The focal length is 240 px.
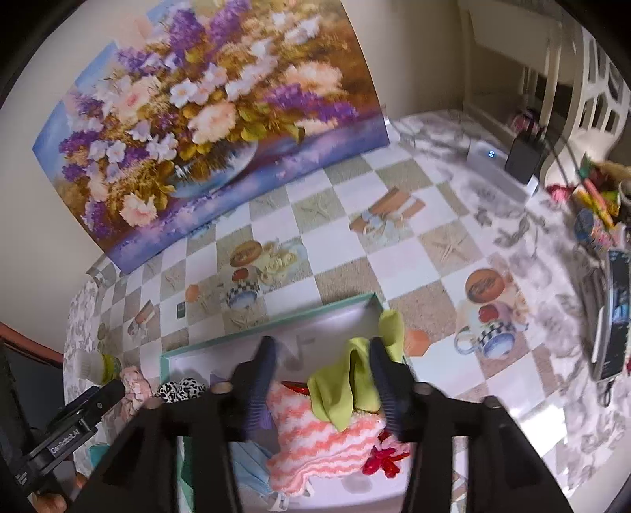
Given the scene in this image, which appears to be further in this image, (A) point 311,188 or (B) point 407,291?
(A) point 311,188

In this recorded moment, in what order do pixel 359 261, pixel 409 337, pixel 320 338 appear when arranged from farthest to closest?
pixel 359 261
pixel 320 338
pixel 409 337

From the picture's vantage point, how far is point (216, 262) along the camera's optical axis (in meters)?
0.339

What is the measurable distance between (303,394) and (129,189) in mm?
412

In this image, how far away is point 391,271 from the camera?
0.263 meters

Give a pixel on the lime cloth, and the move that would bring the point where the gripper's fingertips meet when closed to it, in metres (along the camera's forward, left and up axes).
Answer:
[338,388], offset (0.032, -0.013, -0.043)

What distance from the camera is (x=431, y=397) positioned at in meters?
0.069

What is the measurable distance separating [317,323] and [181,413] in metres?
0.198

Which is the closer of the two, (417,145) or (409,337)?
(409,337)

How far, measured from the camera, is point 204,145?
29.1 cm

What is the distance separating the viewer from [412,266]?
0.258 m

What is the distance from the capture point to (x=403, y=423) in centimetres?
6.3

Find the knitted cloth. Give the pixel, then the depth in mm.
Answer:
[323,437], 160 mm

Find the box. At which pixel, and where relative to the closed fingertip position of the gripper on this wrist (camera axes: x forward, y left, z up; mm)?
[277,325], offset (125, 47, -14)

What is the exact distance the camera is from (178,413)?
0.065 m

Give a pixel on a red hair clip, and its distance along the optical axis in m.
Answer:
(382, 459), 0.169 m

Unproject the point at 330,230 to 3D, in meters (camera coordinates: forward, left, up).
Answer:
(0.304, -0.014, 0.061)

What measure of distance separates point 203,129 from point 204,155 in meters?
0.042

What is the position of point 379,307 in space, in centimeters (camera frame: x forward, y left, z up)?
(23.6, -6.0, -3.0)

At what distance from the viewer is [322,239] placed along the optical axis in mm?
303

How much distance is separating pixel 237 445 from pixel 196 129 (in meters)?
0.401
